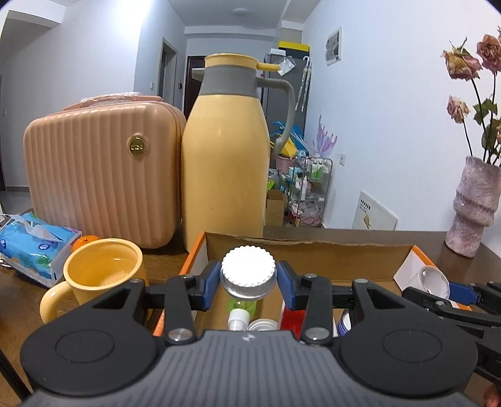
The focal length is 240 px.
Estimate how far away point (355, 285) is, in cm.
9.5
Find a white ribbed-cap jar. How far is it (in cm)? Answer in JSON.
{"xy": [248, 271], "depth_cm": 14.2}
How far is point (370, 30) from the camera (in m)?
1.06
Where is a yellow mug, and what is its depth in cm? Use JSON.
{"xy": [100, 275], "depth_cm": 24.0}
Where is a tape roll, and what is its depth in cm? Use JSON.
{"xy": [433, 280], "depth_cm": 16.7}
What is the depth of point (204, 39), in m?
3.55
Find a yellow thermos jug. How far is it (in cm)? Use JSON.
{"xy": [224, 163], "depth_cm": 31.0}
